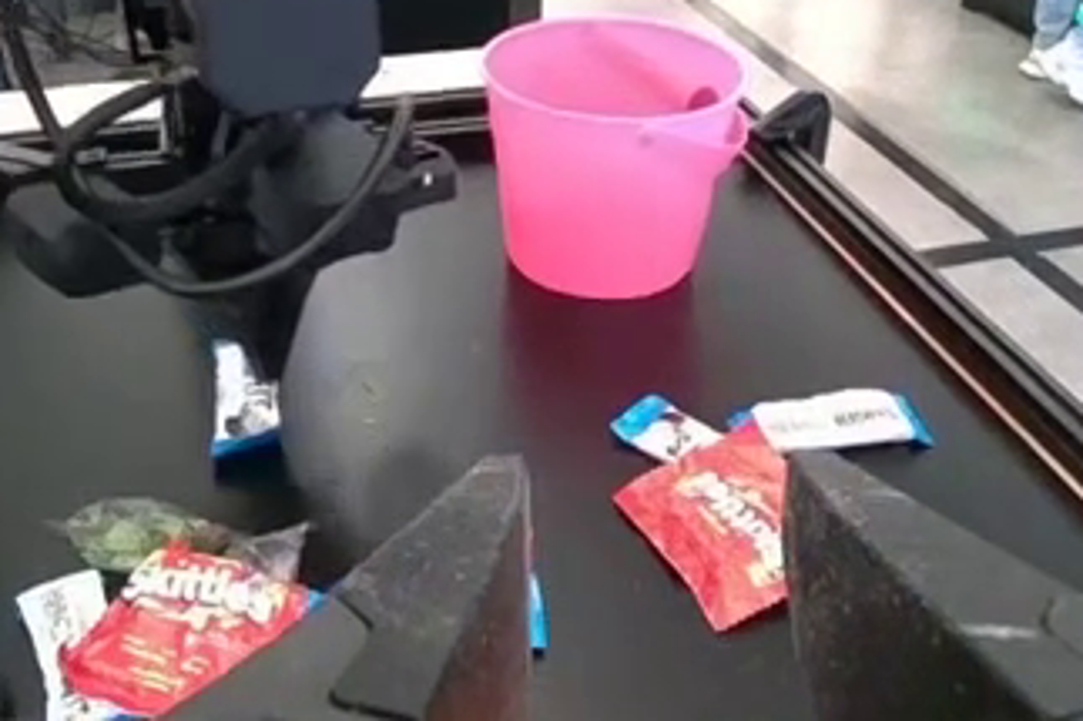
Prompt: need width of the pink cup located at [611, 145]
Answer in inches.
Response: 5.0 in

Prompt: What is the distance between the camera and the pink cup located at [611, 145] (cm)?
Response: 54.2 cm

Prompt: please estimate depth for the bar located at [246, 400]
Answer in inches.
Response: 20.2 in

